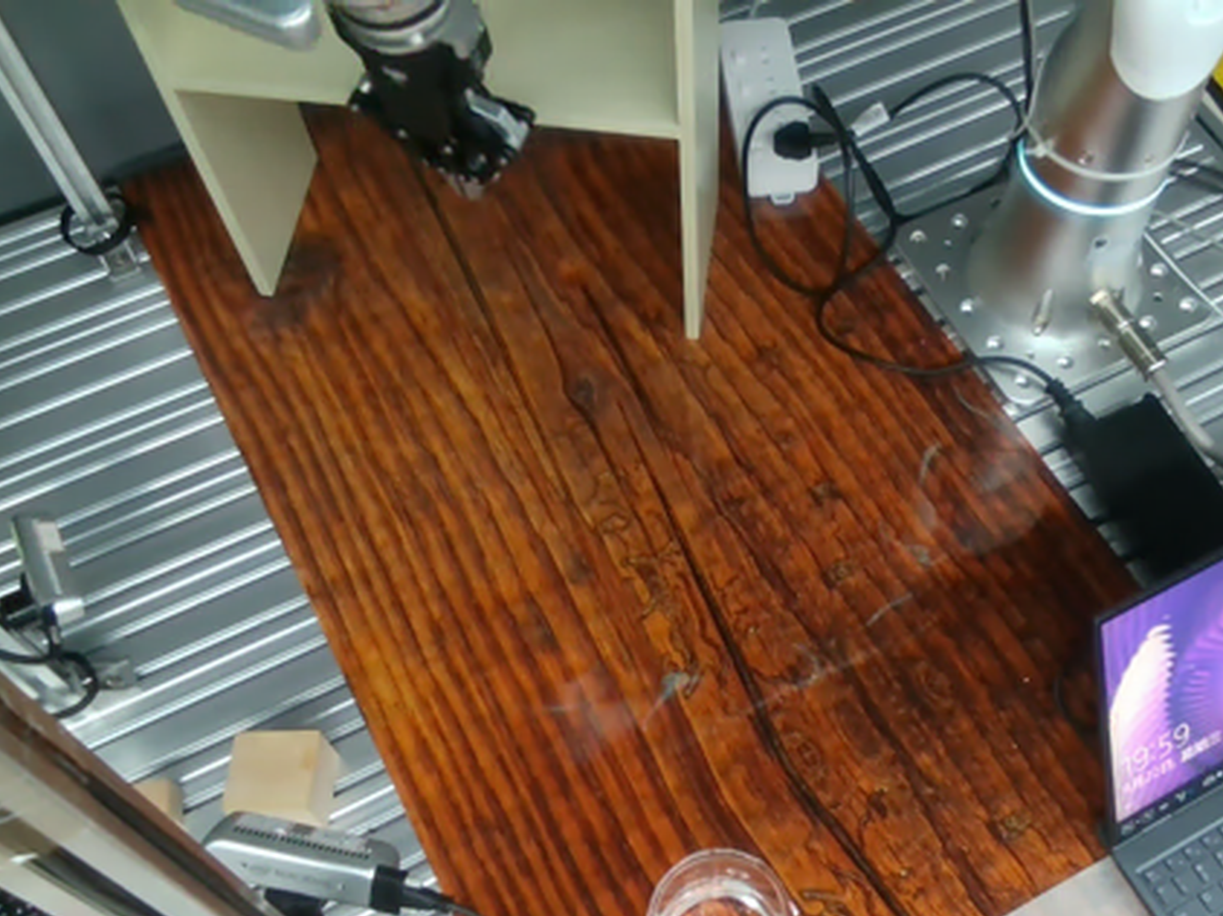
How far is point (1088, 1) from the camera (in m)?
0.940
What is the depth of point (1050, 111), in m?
1.029
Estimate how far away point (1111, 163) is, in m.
1.030
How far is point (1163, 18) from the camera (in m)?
0.894
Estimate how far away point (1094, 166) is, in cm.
103.6
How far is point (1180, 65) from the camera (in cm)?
94.5
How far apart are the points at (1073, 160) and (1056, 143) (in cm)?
1.9
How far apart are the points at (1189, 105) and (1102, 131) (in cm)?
6.6
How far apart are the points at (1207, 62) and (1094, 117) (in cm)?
8.6
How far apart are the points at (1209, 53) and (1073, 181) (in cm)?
14.5
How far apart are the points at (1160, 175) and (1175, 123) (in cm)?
6.7
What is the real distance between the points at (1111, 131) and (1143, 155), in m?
0.039
